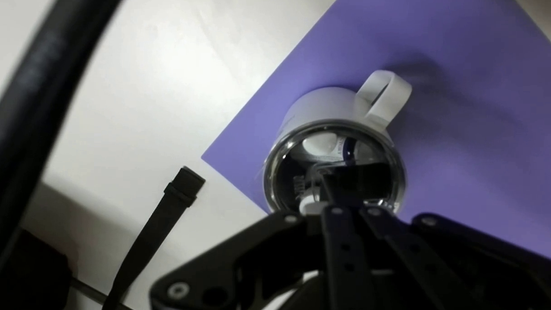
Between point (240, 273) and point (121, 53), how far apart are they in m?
0.26

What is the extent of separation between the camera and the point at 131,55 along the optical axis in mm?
287

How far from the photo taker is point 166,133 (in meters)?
0.31

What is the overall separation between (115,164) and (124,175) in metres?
0.01

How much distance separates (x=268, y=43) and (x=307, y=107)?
7.3 cm

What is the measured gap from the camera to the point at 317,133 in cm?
19.4

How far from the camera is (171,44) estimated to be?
0.915 ft

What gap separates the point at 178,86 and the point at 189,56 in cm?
2.8

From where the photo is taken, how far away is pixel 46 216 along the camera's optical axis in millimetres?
373

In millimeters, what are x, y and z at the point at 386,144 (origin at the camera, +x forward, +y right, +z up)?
(188, 63, 6)

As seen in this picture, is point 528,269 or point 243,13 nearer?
point 528,269

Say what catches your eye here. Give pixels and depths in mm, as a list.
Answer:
- round reflective lid (319, 144): 203 mm
- mug (321, 106): 219 mm

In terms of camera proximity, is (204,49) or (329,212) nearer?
(329,212)

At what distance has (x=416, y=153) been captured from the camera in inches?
11.22

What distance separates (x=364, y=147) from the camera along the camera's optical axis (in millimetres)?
202

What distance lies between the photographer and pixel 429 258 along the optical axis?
9.3cm

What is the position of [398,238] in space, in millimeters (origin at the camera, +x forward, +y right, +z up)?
(102, 38, -26)

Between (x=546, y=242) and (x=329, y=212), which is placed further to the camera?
(x=546, y=242)
